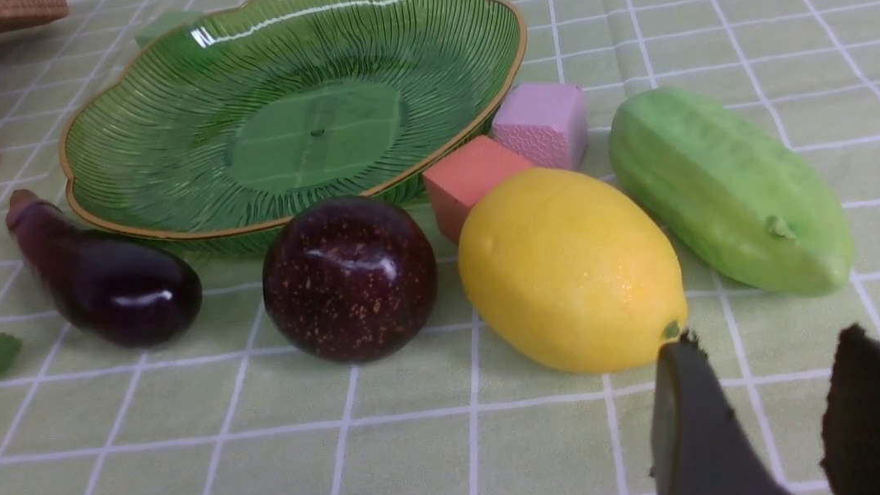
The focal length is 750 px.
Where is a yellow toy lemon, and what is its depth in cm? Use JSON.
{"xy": [570, 273], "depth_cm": 25.3}
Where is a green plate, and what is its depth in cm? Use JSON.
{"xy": [295, 100], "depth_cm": 47.4}
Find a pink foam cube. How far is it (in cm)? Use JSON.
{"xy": [541, 118], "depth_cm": 34.9}
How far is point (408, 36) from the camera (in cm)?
47.9
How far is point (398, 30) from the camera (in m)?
0.482
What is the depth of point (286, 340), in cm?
32.1
